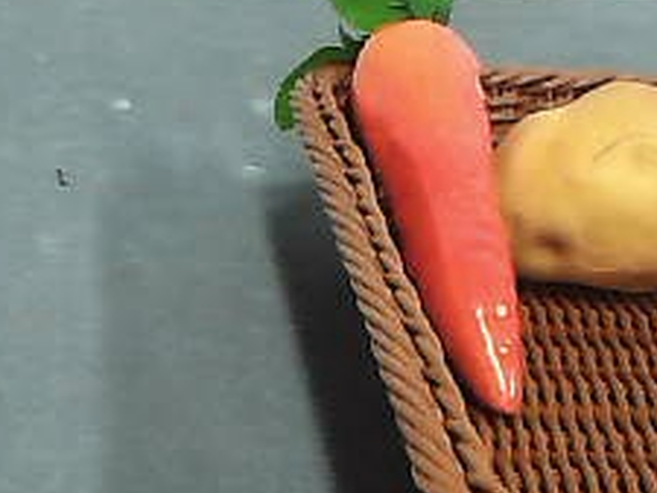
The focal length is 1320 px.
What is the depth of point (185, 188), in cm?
49.5
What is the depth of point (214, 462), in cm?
35.2
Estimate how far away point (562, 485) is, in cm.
34.2
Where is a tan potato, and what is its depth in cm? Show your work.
Location: (632, 188)
Edges: (636, 83), (636, 290)
Apparent span = 290 - 83 = 207 px
True span ≈ 6.6 cm
Depth = focal length · true span / apparent span = 1320 · 6.6 / 207 = 42.1 cm
